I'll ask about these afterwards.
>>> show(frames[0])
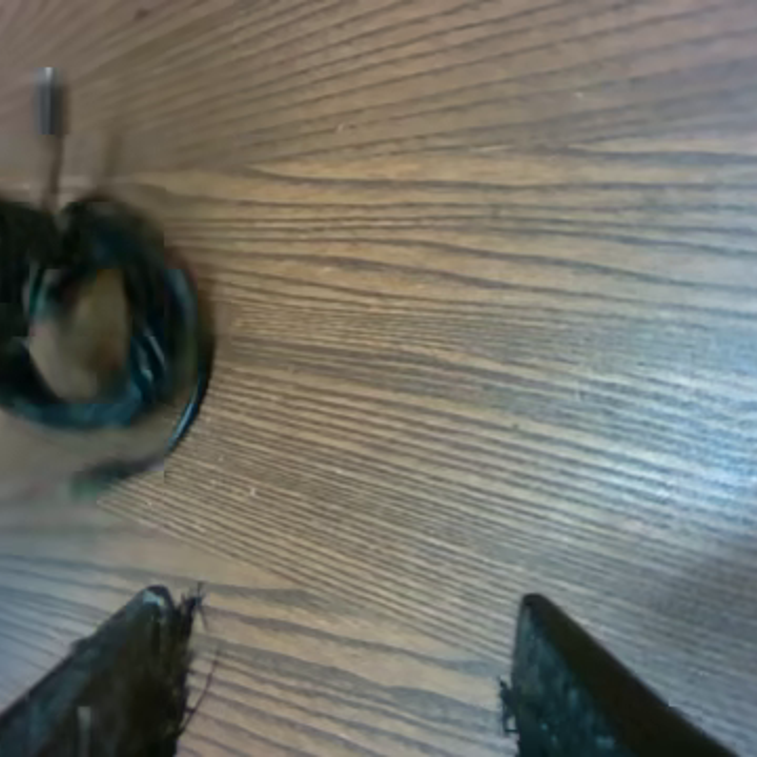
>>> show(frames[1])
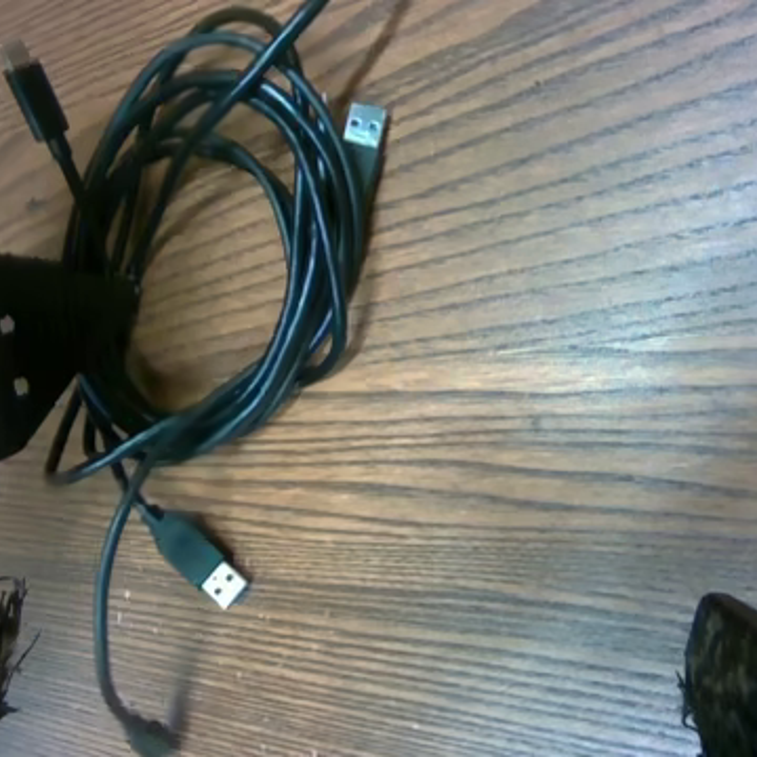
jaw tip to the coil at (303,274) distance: 0.14 m
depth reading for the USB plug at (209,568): 0.25 m
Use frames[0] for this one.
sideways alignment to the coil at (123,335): left: 0.11 m
